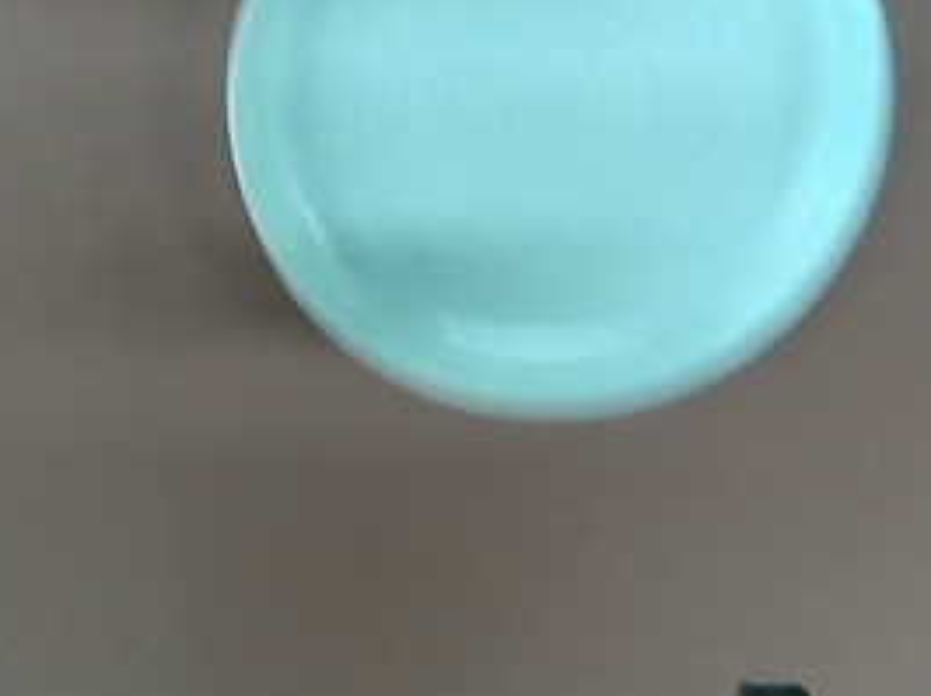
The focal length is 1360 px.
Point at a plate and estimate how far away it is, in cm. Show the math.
Position in the image: (561, 50)
Edge pixels: (229, 94), (890, 94)
Apparent span = 890 - 229 = 661 px
Actual span ≈ 19.0 cm
Distance from the camera = focal length · actual span / apparent span = 1360 · 19.0 / 661 = 39.1 cm
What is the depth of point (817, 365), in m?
0.429
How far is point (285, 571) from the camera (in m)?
0.450
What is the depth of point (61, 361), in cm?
42.5
